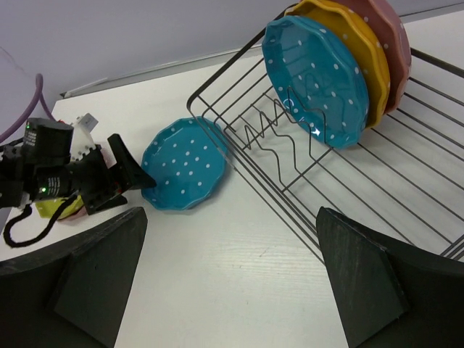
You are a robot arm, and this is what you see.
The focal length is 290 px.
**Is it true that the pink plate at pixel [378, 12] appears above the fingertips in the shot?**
Yes.

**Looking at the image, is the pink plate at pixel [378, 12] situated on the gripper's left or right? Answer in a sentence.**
Relative to the gripper, the pink plate at pixel [378, 12] is on the right.

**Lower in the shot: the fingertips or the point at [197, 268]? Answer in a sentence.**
The point at [197, 268] is lower in the shot.

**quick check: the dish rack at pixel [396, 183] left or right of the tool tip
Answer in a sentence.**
In this image, the dish rack at pixel [396, 183] sits on the gripper's right.

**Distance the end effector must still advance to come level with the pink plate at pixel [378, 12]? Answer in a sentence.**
The axial distance from the jaws to the pink plate at pixel [378, 12] is 9.5 in.

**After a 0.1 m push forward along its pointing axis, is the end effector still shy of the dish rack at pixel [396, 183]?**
yes

